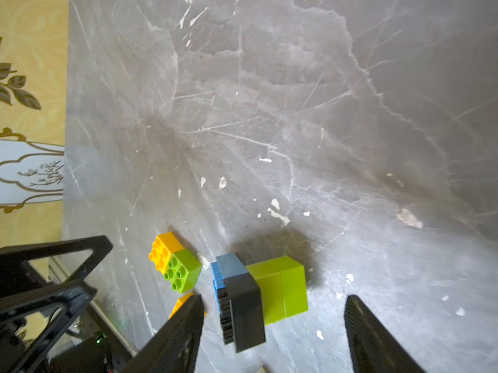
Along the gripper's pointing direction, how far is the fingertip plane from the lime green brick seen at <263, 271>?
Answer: Around 50 millimetres forward.
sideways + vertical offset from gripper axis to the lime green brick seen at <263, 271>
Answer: It's 5 millimetres left and 34 millimetres down in the gripper's frame.
